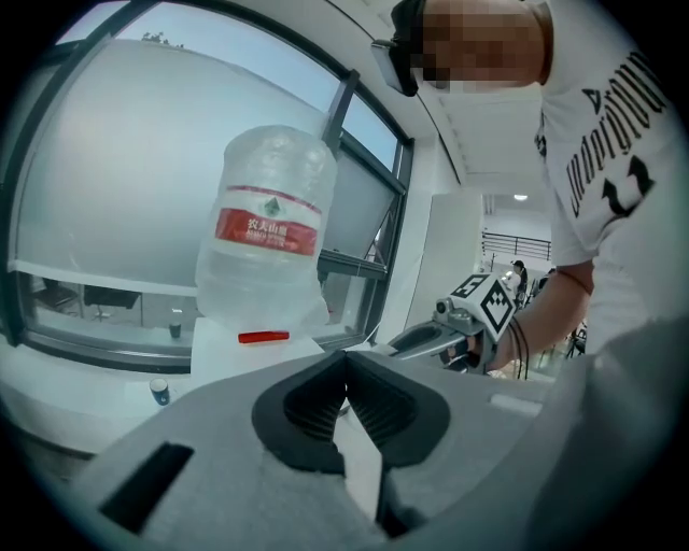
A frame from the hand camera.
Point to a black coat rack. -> no black coat rack visible
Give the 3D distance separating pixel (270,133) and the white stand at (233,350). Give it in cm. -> 43
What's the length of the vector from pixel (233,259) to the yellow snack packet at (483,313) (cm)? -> not in this picture
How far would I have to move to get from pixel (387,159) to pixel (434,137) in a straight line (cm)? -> 62
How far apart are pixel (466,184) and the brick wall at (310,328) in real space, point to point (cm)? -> brick wall not found
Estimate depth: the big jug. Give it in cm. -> 25
